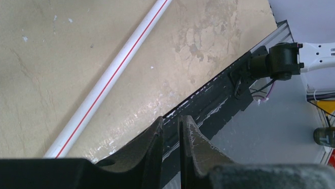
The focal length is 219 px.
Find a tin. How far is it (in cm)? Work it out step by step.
Position in the image: (331, 137)
Edges: (330, 126), (331, 148)
Apparent span = sqrt((331 - 330)^2 + (148 - 126)^2) = 22 px
Physical span ≈ 7.5 cm
Distance = focal length * physical span / apparent span = 219 * 7.5 / 22 = 74.7 cm
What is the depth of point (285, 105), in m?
0.722
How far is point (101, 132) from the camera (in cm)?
36.5
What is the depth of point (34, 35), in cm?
32.0
